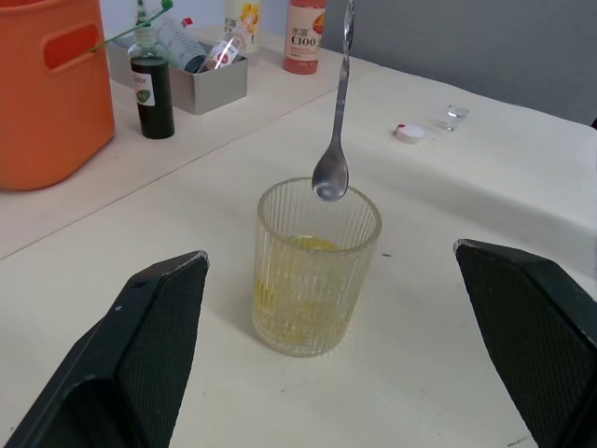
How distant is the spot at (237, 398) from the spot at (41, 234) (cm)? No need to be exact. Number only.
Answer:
21
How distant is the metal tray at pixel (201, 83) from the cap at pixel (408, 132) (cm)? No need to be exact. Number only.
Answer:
28
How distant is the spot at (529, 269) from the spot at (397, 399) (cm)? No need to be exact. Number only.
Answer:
18
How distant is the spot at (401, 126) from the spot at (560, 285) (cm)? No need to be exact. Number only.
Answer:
47
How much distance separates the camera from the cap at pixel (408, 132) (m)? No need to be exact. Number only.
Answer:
0.49
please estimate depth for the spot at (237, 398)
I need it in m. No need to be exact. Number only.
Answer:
0.21
